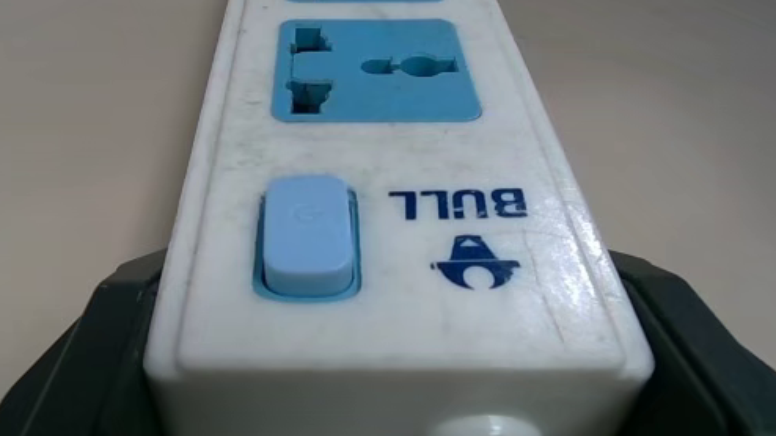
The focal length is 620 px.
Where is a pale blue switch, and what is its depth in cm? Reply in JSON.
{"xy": [307, 207], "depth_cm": 7.7}
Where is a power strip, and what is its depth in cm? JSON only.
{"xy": [395, 303], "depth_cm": 7.1}
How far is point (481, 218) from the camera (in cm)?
7.9
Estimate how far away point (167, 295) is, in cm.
7.3
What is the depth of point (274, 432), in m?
0.073
